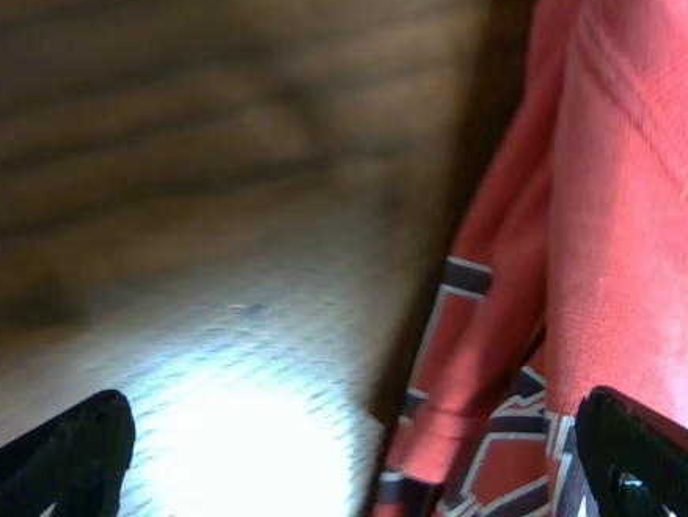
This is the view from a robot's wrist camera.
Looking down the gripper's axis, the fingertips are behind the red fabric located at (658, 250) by 3.8 centimeters.
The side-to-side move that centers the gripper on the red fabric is 7.4 centimeters right.
